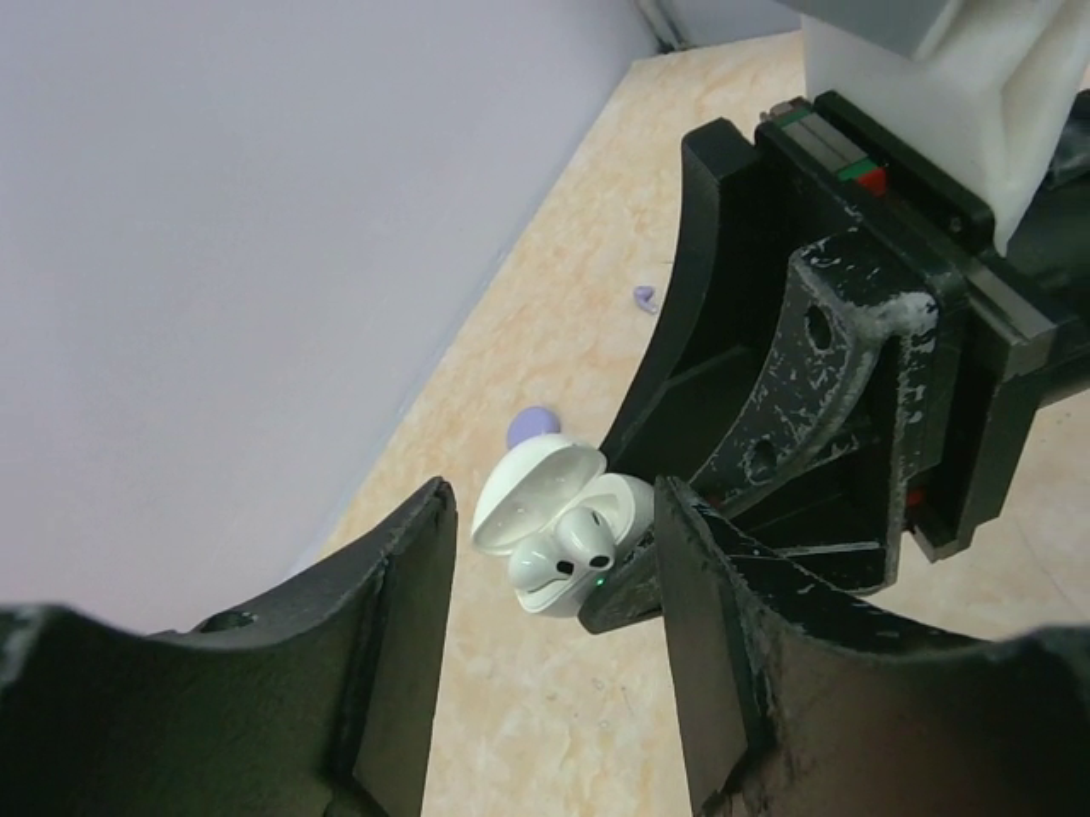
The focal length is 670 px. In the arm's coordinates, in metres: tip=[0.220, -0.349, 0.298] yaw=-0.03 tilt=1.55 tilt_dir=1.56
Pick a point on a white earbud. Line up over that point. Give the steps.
White earbud: at (585, 537)
Spot straight below the gripper: (616, 535)
Gap right in the image ≈ -0.007 m
Gap up in the image ≈ 0.000 m
Image right, in the arm's axes = (cos(yaw), sin(yaw)) = (cos(-0.03), sin(-0.03)) = (1.000, -0.030)
Image up, in the arm's axes = (-sin(yaw), cos(yaw)) = (0.030, 1.000)
Move = gap right × image right + gap up × image up = -0.007 × (1.000, -0.030) + 0.000 × (0.030, 1.000) = (-0.007, 0.000) m
Target = tip + move = (0.220, -0.349) + (-0.007, 0.000) = (0.213, -0.349) m
Length of the move = √((-0.007)² + 0.000²) = 0.007 m
Lined up before moving (within 0.02 m)? 0.007 < 0.02, so yes
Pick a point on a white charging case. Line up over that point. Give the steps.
White charging case: at (550, 475)
Spot straight below the gripper: (616, 535)
Gap right in the image ≈ -0.013 m
Gap up in the image ≈ 0.017 m
Image right, in the arm's axes = (cos(yaw), sin(yaw)) = (cos(-0.03), sin(-0.03)) = (1.000, -0.030)
Image up, in the arm's axes = (-sin(yaw), cos(yaw)) = (0.030, 1.000)
Move = gap right × image right + gap up × image up = -0.013 × (1.000, -0.030) + 0.017 × (0.030, 1.000) = (-0.012, 0.017) m
Target = tip + move = (0.220, -0.349) + (-0.012, 0.017) = (0.208, -0.332) m
Length of the move = √((-0.012)² + 0.017²) = 0.021 m
Lined up before moving (within 0.02 m)? 0.021 ≥ 0.02, so no
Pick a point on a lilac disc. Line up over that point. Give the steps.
Lilac disc: at (535, 421)
Spot straight below the gripper: (616, 535)
Gap right in the image ≈ -0.215 m
Gap up in the image ≈ 0.271 m
Image right, in the arm's axes = (cos(yaw), sin(yaw)) = (cos(-0.03), sin(-0.03)) = (1.000, -0.030)
Image up, in the arm's axes = (-sin(yaw), cos(yaw)) = (0.030, 1.000)
Move = gap right × image right + gap up × image up = -0.215 × (1.000, -0.030) + 0.271 × (0.030, 1.000) = (-0.207, 0.277) m
Target = tip + move = (0.220, -0.349) + (-0.207, 0.277) = (0.013, -0.072) m
Length of the move = √((-0.207)² + 0.277²) = 0.346 m
Lined up before moving (within 0.02 m)? 0.346 ≥ 0.02, so no
